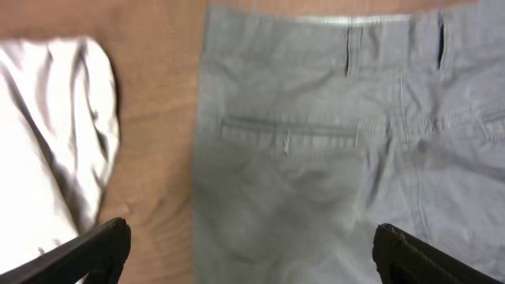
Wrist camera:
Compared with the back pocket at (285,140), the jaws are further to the left in the image.
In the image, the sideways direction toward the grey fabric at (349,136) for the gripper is right.
